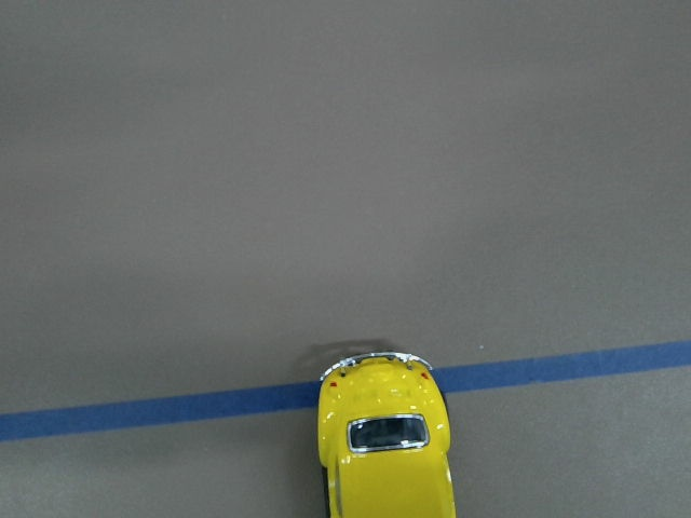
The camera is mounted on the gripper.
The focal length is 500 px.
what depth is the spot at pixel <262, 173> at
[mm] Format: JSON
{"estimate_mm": 202}
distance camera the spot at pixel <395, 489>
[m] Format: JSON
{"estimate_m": 0.156}
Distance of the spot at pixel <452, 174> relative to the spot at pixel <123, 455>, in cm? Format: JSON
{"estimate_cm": 17.1}
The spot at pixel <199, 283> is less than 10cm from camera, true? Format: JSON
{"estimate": false}
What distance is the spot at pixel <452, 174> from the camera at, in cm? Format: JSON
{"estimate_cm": 20.3}
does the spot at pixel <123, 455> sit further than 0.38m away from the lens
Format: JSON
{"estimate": false}
